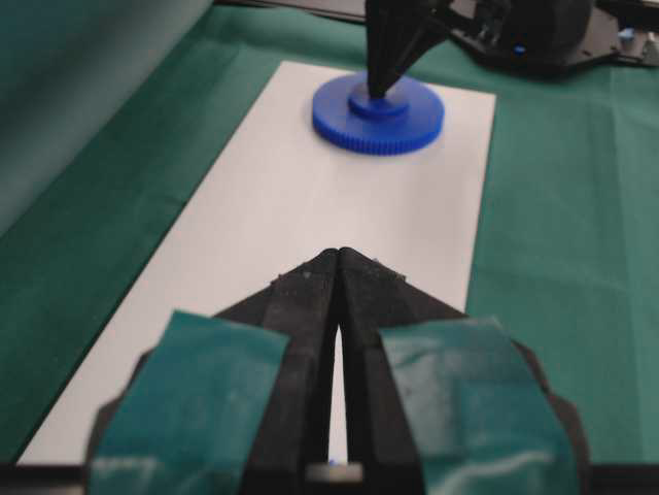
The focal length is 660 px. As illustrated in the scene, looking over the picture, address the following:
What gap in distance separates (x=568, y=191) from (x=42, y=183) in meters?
0.399

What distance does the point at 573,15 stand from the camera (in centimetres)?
64.9

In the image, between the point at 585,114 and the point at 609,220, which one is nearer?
the point at 609,220

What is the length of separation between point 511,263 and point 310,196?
0.151m

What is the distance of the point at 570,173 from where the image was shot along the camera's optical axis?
1.718 ft

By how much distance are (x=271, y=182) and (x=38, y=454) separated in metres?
0.252

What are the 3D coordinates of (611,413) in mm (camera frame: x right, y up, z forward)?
(162, -94, 361)

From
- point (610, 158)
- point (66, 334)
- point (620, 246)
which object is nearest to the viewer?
point (66, 334)

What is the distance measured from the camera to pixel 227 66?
0.632 m

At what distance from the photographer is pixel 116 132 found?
54.4 centimetres

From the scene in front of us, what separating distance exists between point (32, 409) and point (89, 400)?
1.16 inches

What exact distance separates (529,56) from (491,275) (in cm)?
30.9

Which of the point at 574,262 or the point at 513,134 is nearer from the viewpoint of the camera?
the point at 574,262

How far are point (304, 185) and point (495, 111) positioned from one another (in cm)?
20.6

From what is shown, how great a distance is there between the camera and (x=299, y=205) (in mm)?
480

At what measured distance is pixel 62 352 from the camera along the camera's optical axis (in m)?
0.378

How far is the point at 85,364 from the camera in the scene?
0.372m

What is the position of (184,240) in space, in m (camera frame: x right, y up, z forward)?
(-0.091, 0.001, 0.449)

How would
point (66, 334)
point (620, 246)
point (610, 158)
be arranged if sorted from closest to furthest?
point (66, 334) < point (620, 246) < point (610, 158)

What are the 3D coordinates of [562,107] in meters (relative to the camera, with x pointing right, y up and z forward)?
(0.224, 0.123, 0.599)

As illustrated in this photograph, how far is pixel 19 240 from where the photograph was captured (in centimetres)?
44.5

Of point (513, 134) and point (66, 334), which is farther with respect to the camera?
point (513, 134)

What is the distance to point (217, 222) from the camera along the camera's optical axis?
0.464m
